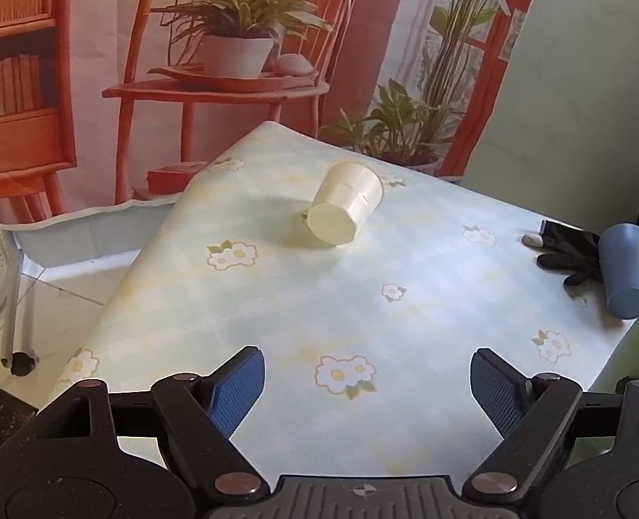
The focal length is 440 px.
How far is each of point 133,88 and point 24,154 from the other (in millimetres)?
246

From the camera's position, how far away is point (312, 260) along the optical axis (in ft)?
1.279

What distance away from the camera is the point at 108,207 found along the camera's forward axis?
2.742 ft

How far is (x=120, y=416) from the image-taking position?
0.295 feet

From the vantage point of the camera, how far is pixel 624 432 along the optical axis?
0.063 meters

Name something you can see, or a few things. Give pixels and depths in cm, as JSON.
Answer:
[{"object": "cream cup", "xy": [344, 211], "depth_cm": 38.0}, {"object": "table", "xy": [269, 325], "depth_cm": 32.6}]

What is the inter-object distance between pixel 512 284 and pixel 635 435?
382 mm

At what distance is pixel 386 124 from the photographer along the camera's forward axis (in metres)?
0.991

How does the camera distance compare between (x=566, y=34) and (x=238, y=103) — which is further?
(x=566, y=34)

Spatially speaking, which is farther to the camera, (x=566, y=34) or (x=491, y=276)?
(x=566, y=34)

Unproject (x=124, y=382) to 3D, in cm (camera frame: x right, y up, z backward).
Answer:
(-13.2, -8.2, -26.4)

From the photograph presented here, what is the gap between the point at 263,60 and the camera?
76.9 cm

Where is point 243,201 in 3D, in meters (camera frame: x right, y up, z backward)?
(-0.078, 0.058, -0.439)

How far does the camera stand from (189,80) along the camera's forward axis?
0.738m

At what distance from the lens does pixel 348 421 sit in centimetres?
27.5

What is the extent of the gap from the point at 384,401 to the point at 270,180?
11.10 inches

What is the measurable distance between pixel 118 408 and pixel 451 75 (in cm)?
105.1

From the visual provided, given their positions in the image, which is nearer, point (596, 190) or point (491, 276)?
point (491, 276)
